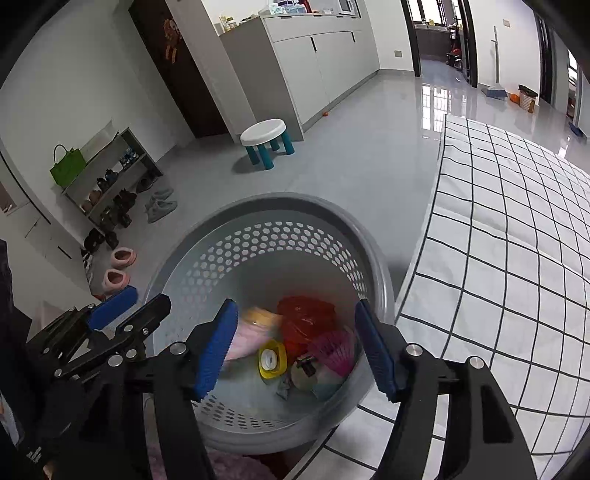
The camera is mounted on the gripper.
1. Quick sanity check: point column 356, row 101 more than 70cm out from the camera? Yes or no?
yes
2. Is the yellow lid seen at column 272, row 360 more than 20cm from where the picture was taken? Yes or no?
yes
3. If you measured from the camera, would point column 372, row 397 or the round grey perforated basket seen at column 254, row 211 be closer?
Between point column 372, row 397 and the round grey perforated basket seen at column 254, row 211, the one more in the foreground is point column 372, row 397.
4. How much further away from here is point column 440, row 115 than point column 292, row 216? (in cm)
The difference in camera distance, point column 440, row 115 minus point column 292, row 216, is 92.4cm.
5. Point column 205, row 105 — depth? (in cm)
The camera sees point column 205, row 105 at a depth of 164.9cm.
